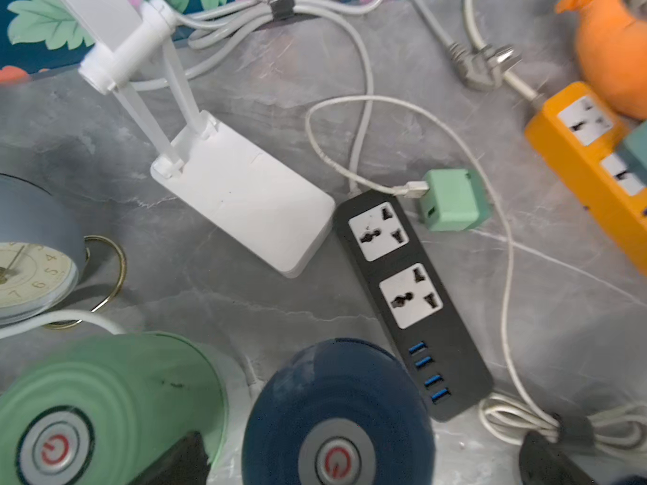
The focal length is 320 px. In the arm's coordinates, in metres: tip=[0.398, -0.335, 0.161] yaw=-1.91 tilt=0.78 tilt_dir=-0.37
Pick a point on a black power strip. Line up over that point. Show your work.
Black power strip: pixel (412, 301)
Going straight down, the gripper lands at: (366, 431)
Offset right in the image ~ 0.034 m
Offset up in the image ~ 0.065 m
Image right, in the arm's axes = (cos(yaw), sin(yaw)) = (cos(-1.91), sin(-1.91)) = (-0.333, -0.943)
Image up, in the arm's axes = (-sin(yaw), cos(yaw)) = (0.943, -0.333)
Move = offset right * image right + offset up * image up = 0.034 * (-0.333, -0.943) + 0.065 * (0.943, -0.333) = (0.050, -0.054) m
Target = tip + move = (0.398, -0.335) + (0.050, -0.054) = (0.448, -0.389) m
Length of the move = sqrt(0.050**2 + (-0.054)**2) = 0.074 m
Lined up before the move (within 0.02 m)? 0.074 >= 0.02, so no
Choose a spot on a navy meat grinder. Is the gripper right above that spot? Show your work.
Navy meat grinder: pixel (337, 447)
Going straight down, the gripper lands at: (366, 431)
Offset right in the image ~ -0.011 m
Offset up in the image ~ -0.005 m
Image right, in the arm's axes = (cos(yaw), sin(yaw)) = (cos(-1.91), sin(-1.91)) = (-0.333, -0.943)
Image up, in the arm's axes = (-sin(yaw), cos(yaw)) = (0.943, -0.333)
Move = offset right * image right + offset up * image up = -0.011 * (-0.333, -0.943) + (-0.005) * (0.943, -0.333) = (-0.001, 0.012) m
Target = tip + move = (0.398, -0.335) + (-0.001, 0.012) = (0.397, -0.323) m
Length of the move = sqrt((-0.001)**2 + 0.012**2) = 0.012 m
Lined up (within 0.02 m)? 0.012 < 0.02, so yes
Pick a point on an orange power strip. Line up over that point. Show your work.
Orange power strip: pixel (627, 218)
Going straight down, the gripper lands at: (366, 431)
Offset right in the image ~ 0.206 m
Offset up in the image ~ 0.127 m
Image right, in the arm's axes = (cos(yaw), sin(yaw)) = (cos(-1.91), sin(-1.91)) = (-0.333, -0.943)
Image up, in the arm's axes = (-sin(yaw), cos(yaw)) = (0.943, -0.333)
Move = offset right * image right + offset up * image up = 0.206 * (-0.333, -0.943) + 0.127 * (0.943, -0.333) = (0.051, -0.237) m
Target = tip + move = (0.398, -0.335) + (0.051, -0.237) = (0.449, -0.572) m
Length of the move = sqrt(0.051**2 + (-0.237)**2) = 0.242 m
Lined up before the move (within 0.02 m)? 0.242 >= 0.02, so no
